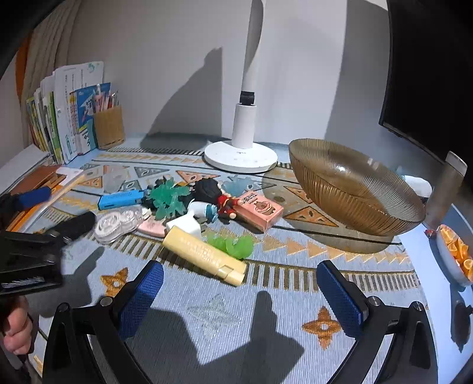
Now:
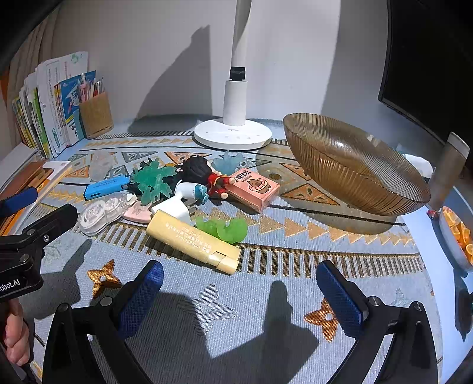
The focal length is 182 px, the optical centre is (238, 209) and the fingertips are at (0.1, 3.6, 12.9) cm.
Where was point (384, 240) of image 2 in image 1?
[380, 259]
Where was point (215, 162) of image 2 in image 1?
[225, 184]
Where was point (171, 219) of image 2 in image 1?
[185, 234]
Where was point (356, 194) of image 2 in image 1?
[353, 216]
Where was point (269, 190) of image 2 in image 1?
[274, 212]
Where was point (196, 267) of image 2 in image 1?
[205, 278]
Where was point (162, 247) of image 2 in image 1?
[174, 259]
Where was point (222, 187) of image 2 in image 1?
[231, 208]
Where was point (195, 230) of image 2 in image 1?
[207, 246]
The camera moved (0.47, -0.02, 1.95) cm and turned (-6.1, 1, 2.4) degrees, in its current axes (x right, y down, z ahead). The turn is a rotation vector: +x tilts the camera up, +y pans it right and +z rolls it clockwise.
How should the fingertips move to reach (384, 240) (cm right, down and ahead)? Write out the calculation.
Same point in image 1: (380, 259)
Lens distortion: large, but it mostly cancels out here
With the camera's turn undone = (380, 259) rotated by (6.1, -1, -2.4) degrees = (374, 233)
Disparity in x = 374 - 384 = -10 px
Pixels from centre = 374 - 238 = 136 px
Depth = (focal length * move right - pixels from centre * move ahead) / disparity = (182 * 0.47 - 136 * 1.95) / (-10) = (85.54 - 265.2) / (-10) = -179.66 / (-10) = 18.0 cm
Right of the camera: about 19.3 cm
Down from the camera: about 4.2 cm
Offset = (right, down, depth) - fingertips = (19.3, 4.2, 18.0) - (0.1, 3.6, 12.9) = (19.2, 0.6, 5.1) cm
Between the fingers? no
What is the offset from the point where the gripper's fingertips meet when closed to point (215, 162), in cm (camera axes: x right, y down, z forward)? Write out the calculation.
Same point in image 1: (225, 184)
Lens distortion: small
With the camera's turn undone = (225, 184) rotated by (6.1, -1, -2.4) degrees = (220, 164)
Disparity in x = 220 - 215 = 5 px, too small to triangulate
Estimated depth: about 20.8 cm
Right of the camera = (x - centre x) * depth / focal length = (215 - 238) * 20.8 / 182 = -2.6 cm
Down from the camera = (y - centre y) * depth / focal length = (162 - 209) * 20.8 / 182 = -5.4 cm
Offset = (right, down, depth) - fingertips = (-2.6, -5.4, 20.8) - (0.1, 3.6, 12.9) = (-2.7, -9.0, 7.9) cm
Between the fingers? no
